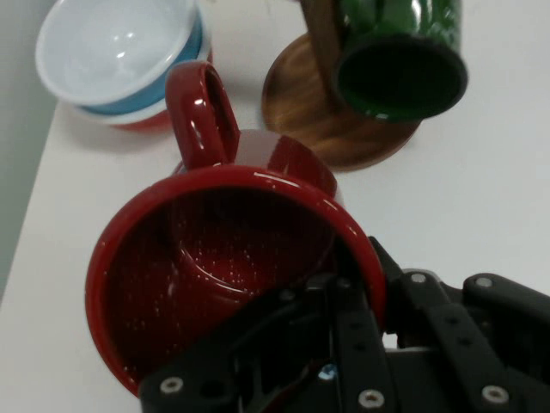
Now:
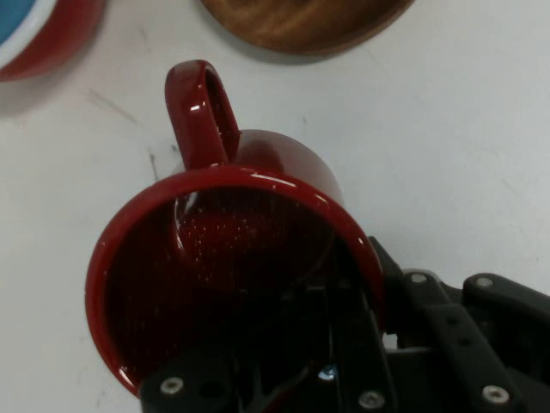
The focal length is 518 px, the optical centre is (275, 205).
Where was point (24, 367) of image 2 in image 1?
[61, 322]
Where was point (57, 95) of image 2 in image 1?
[153, 149]
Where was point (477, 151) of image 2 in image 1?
[406, 254]
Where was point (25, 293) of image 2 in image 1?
[83, 270]
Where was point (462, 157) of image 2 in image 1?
[397, 255]
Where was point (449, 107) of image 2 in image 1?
[396, 223]
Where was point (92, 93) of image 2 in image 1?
[177, 154]
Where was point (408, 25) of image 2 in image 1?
[384, 169]
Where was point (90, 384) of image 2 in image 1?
hidden
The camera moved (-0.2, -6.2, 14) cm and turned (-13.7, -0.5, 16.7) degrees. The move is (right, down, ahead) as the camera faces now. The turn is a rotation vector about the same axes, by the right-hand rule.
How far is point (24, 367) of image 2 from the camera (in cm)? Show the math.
In image 1: (61, 322)
Lens distortion: small
Corrected for the turn = (61, 322) rotated by (13.7, 0.5, -16.7) degrees = (97, 251)
Shift in y = 251 - 367 = -116 px
Pixels from centre = 251 - 205 = 46 px
Depth = (focal length · move down - pixels from centre · move ahead) / shift = (518 · (-6.2) - 46 · 14) / (-116) = (-3211.6 - 644) / (-116) = -3855.6 / (-116) = 33.2 cm
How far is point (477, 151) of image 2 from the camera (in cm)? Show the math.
In image 1: (406, 254)
Lens distortion: small
Corrected for the turn = (406, 254) rotated by (13.7, 0.5, -16.7) degrees = (403, 90)
Shift in x = 403 - 477 = -74 px
Pixels from centre = 403 - 275 = 128 px
Depth = (focal length · move right - pixels from centre · move ahead) / shift = (518 · (-0.2) - 128 · 14) / (-74) = (-103.6 - 1792) / (-74) = -1895.6 / (-74) = 25.6 cm
